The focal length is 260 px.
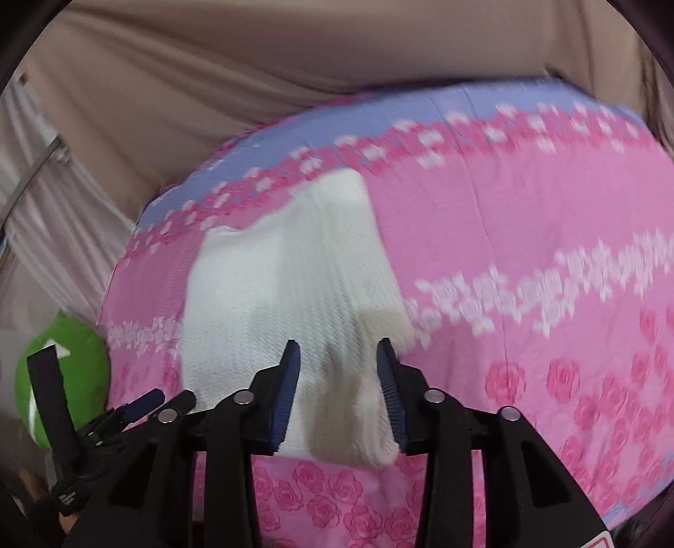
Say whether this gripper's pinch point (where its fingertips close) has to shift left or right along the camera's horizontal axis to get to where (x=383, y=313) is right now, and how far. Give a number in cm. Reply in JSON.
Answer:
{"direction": "right", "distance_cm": 2.9}

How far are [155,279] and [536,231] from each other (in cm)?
61.2

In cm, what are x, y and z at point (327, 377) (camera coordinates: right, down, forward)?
(-0.7, 6.4, 17.0)

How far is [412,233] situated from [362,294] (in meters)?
0.124

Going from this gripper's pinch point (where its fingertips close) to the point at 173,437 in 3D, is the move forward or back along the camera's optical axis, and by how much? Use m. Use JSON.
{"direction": "back", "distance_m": 0.073}

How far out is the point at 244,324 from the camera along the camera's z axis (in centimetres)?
20.8

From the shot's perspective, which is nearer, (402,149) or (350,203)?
(350,203)

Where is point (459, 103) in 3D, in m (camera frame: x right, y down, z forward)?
(0.219, -0.324, 0.350)

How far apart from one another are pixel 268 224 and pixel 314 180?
0.468 ft

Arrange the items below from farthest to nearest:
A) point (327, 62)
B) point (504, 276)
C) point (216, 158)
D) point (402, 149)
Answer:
point (216, 158) → point (327, 62) → point (402, 149) → point (504, 276)

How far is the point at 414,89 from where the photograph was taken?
431mm

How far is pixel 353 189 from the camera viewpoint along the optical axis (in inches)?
8.54

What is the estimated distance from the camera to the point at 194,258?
1.302 ft

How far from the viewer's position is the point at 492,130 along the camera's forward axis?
11.71 inches

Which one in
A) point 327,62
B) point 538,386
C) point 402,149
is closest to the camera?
point 538,386

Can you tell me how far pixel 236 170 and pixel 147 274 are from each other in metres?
0.298

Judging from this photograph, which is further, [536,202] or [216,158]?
[216,158]

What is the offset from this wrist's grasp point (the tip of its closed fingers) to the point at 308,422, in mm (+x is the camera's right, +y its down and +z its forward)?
(-22, 61, 34)

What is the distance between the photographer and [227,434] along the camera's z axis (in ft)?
0.199

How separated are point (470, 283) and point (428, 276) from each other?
0.042 metres

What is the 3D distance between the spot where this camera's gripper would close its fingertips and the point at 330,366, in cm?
4.6

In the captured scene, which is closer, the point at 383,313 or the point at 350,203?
the point at 383,313

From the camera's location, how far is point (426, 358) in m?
0.205

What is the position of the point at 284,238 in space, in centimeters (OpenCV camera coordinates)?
(-5.0, -4.2, 23.7)

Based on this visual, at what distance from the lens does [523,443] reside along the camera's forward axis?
0.172 ft

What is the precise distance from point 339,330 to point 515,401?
157 mm

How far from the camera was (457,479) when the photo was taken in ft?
0.146
